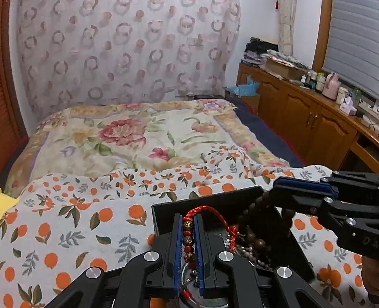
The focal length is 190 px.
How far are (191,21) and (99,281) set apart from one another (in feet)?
6.811

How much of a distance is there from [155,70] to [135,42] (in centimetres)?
36.1

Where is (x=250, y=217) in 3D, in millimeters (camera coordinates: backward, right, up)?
(-194, 69, -70)

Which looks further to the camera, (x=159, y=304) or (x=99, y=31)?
(x=99, y=31)

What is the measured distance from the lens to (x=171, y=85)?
1.946 metres

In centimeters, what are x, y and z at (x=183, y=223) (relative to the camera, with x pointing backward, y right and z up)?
(-11.1, -0.4, -4.3)

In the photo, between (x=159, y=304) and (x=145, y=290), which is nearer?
(x=145, y=290)

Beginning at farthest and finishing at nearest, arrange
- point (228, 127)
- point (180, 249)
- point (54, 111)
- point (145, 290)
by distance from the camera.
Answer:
point (54, 111), point (228, 127), point (180, 249), point (145, 290)

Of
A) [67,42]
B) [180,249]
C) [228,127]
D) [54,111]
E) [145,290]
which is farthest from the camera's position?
[54,111]

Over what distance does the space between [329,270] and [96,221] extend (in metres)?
0.326

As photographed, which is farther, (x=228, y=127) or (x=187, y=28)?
(x=187, y=28)

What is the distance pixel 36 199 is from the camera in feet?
1.004

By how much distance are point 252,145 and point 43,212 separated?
889 mm

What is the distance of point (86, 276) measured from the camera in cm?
5.6

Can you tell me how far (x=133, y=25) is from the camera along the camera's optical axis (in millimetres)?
1443

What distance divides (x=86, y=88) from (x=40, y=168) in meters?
1.327

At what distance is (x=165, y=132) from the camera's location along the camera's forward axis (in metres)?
0.979

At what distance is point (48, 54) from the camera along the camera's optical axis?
4.097ft

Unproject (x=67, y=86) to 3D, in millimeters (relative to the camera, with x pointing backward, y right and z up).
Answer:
(-1528, -1226, 713)

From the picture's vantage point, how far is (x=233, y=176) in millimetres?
612

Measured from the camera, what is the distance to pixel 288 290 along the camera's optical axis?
0.049 m

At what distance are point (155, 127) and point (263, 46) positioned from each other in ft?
5.170

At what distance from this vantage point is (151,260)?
72 millimetres
